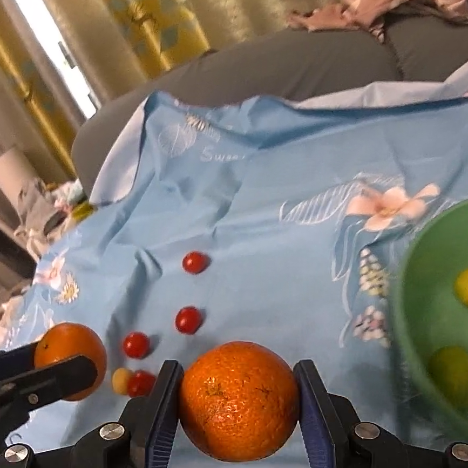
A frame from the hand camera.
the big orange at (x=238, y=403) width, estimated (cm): 3.8
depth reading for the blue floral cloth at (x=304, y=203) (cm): 35.7
